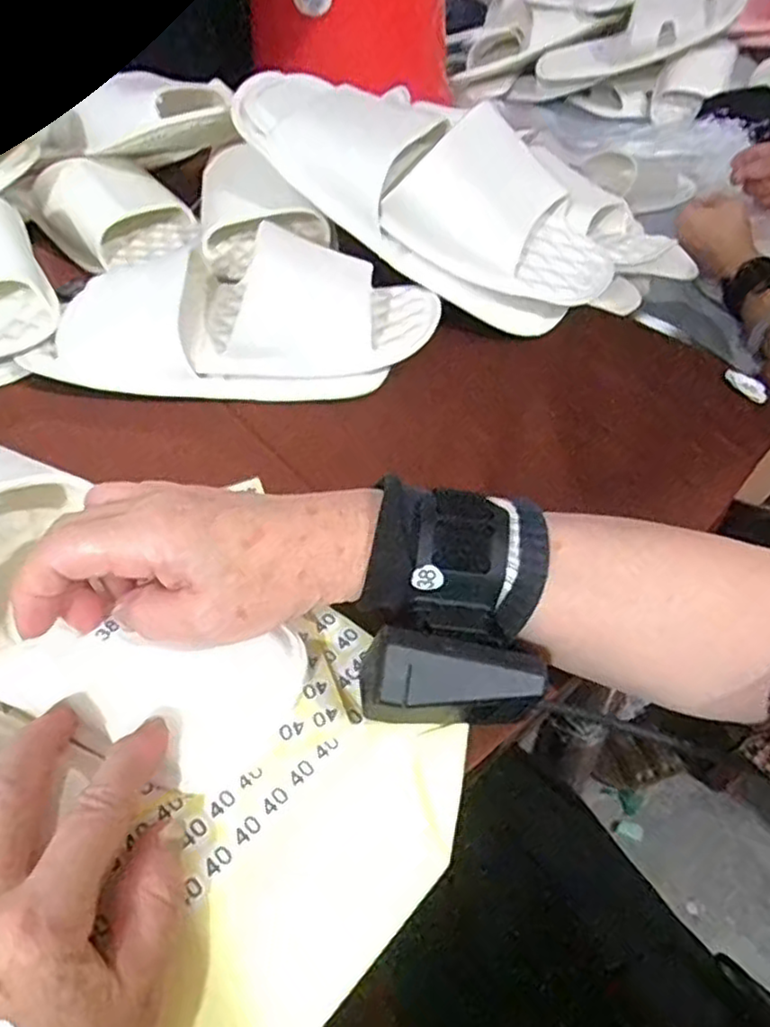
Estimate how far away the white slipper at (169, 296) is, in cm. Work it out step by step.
Edge pixels: (66, 307), (439, 320)
Physical size across the line of sight ~ 23.4 cm
Size in pixels = sqrt((439 - 66)**2 + (320 - 307)**2) = 373 px
Focal length ~ 710 px
Depth = focal length * physical size / size in pixels = 710 * 23.4 / 373 = 44.5 cm
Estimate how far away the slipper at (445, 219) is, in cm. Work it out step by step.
Edge pixels: (254, 76), (565, 316)
Physical size across the line of sight ~ 26.6 cm
Size in pixels = sqrt((565 - 254)**2 + (316 - 76)**2) = 393 px
Depth = focal length * physical size / size in pixels = 710 * 26.6 / 393 = 48.1 cm
